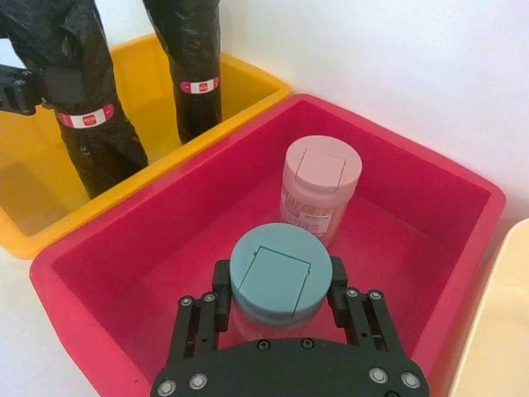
The real width of the grey-blue lid located at (280, 268) is roughly 4.8 centimeters.
For the pink lid located at (321, 177), the width is 4.6 centimeters.
Judging by eye, the pink lid located at (321, 177) is 20.0 centimeters from the camera.
Measured from the camera, the grey-blue lid located at (280, 268) is 15.1 centimeters away.
